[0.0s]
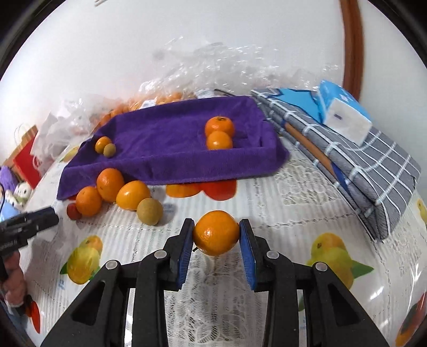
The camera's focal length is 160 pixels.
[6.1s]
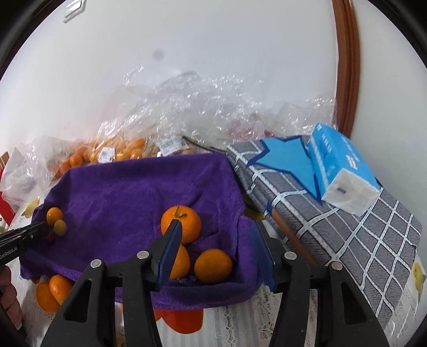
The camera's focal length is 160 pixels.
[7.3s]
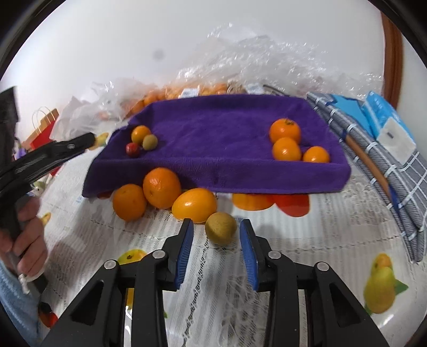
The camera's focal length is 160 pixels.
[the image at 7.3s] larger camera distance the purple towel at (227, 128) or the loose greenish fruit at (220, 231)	purple towel
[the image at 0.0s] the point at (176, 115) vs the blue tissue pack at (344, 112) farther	point at (176, 115)
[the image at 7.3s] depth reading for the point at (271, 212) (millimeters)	153
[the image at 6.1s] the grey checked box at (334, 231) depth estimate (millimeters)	133
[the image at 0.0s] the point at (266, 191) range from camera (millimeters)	172
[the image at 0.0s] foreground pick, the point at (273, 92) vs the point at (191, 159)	point at (191, 159)
